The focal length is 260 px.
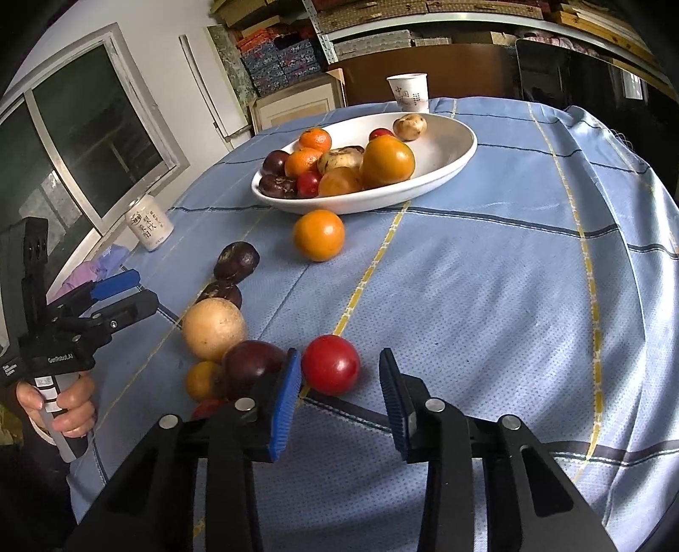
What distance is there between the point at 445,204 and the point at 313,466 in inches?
8.36

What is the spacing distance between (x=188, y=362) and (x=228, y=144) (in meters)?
1.589

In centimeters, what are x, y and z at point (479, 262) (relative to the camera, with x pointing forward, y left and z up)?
(15.6, -9.2, 1.8)

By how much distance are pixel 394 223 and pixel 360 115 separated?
0.417m

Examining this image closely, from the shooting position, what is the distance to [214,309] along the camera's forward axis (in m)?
0.152

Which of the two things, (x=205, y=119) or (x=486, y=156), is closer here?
(x=486, y=156)

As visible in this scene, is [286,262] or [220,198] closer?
[286,262]

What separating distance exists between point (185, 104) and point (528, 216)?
5.352ft

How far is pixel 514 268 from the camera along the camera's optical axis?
5.69 inches

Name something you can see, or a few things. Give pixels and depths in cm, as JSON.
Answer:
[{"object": "small orange fruit", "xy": [202, 381], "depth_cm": 13.6}, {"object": "purple plum", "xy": [252, 364], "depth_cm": 11.9}, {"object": "red tomato", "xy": [331, 364], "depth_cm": 11.7}, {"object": "tan round fruit", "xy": [213, 328], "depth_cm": 14.7}]

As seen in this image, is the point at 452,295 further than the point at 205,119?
No

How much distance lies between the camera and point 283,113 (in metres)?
1.224

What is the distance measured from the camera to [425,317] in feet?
0.479

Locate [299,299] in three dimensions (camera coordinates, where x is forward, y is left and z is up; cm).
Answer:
(18.3, 2.9, -0.7)

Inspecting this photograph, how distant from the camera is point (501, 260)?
15.1 centimetres

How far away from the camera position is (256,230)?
266 mm

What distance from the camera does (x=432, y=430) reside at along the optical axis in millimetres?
70

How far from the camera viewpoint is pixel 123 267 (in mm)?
368
